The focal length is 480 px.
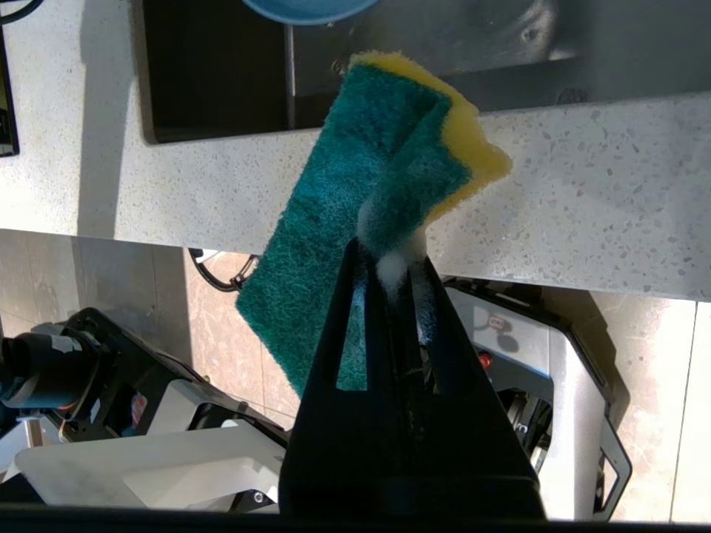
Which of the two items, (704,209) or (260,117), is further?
(260,117)

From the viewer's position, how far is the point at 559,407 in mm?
871

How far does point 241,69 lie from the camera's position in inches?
21.38

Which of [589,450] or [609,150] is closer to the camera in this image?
[609,150]

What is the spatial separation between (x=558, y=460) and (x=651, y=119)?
0.797 meters

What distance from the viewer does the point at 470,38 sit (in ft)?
1.545

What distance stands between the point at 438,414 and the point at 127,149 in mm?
497

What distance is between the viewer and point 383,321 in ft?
0.326

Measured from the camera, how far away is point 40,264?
250.7 cm

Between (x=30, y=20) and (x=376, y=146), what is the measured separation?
0.648 m

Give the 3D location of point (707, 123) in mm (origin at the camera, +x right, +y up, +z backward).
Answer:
(164, 67, -228)

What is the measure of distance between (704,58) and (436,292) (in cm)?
40.1

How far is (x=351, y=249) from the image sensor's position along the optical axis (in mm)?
119

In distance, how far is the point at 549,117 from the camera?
0.264 metres

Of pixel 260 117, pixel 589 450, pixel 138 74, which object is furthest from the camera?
pixel 589 450

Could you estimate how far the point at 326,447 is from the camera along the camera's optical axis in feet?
0.234

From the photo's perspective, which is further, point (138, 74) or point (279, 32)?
point (279, 32)

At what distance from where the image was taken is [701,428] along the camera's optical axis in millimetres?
959

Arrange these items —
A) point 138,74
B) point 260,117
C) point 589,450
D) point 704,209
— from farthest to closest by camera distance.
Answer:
point 589,450 > point 260,117 > point 138,74 > point 704,209

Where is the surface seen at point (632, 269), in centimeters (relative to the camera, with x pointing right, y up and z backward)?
(14.5, -0.2, -25.4)

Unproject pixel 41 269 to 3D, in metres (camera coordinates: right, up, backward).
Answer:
(-1.693, -0.018, -2.515)

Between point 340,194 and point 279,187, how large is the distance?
10.48 inches

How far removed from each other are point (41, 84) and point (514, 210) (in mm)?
577
